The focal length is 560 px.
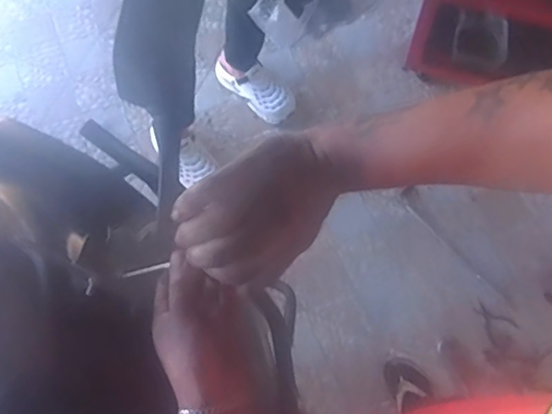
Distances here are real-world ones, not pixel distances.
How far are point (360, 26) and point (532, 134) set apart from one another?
153.7 cm

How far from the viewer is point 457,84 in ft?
5.605

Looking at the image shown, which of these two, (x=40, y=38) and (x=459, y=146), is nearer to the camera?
(x=459, y=146)

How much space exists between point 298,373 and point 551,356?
0.650 metres

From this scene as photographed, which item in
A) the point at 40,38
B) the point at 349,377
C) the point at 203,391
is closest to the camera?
the point at 203,391

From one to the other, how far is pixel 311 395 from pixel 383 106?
2.970 ft

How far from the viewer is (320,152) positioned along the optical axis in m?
0.419

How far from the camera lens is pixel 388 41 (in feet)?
5.926

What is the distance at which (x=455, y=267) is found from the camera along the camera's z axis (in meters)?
1.505

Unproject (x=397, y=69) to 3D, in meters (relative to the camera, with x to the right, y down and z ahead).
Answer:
(0.391, -0.440, 1.784)

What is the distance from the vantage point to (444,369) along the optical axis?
1415 mm

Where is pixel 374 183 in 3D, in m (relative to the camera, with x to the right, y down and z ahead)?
(0.074, -0.018, 0.415)

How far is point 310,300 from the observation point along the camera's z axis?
4.913 ft

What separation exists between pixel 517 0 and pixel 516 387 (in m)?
1.015

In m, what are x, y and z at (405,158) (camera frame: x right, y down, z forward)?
(0.094, -0.035, 0.402)

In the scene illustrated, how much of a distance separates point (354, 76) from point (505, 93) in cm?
144.1

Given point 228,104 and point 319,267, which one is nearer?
point 319,267

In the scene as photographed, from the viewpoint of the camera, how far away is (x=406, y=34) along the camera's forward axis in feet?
5.995

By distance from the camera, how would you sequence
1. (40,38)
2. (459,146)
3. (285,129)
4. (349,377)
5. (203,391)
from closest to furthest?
(459,146)
(203,391)
(349,377)
(285,129)
(40,38)

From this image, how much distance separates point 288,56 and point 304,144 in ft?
4.592

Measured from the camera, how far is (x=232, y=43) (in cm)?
167.1

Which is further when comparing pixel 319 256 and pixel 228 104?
pixel 228 104

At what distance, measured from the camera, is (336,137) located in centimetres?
41.7
